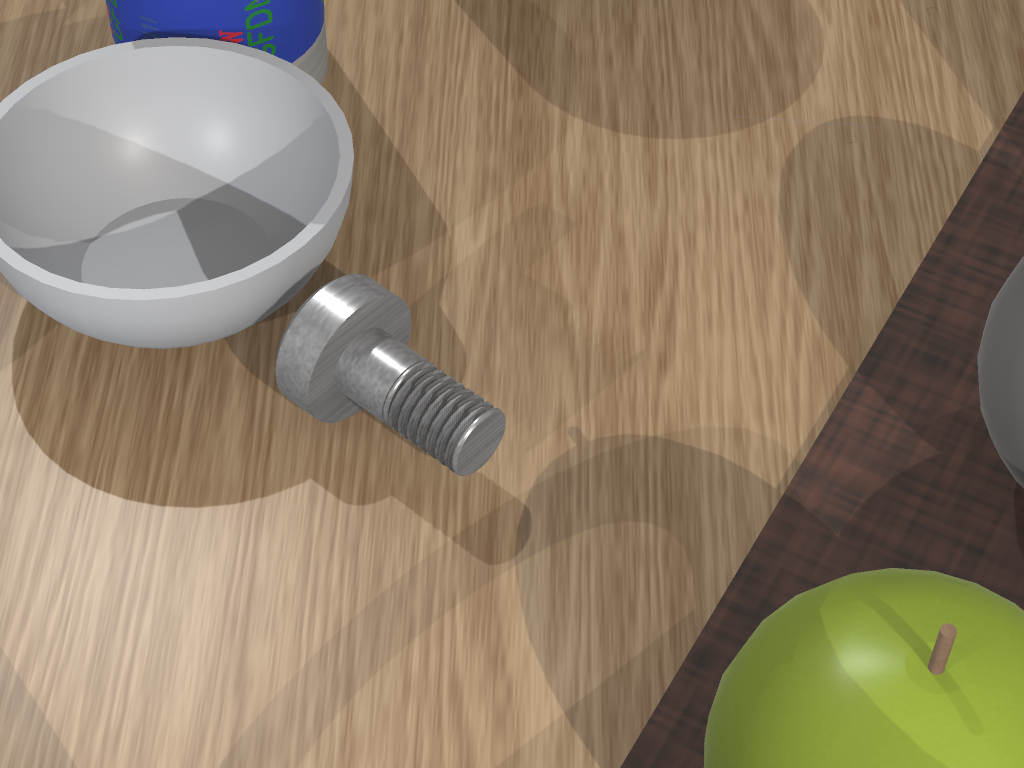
- the spot at pixel (389, 68) camera distance: 0.47m
- the spot at pixel (864, 577) depth estimate: 0.31m
- z offset the bowl seen at (169, 189) from the bolt seen at (381, 374): 0.06m
- d(the bolt seen at (381, 374), the bowl seen at (169, 189)): 0.09m
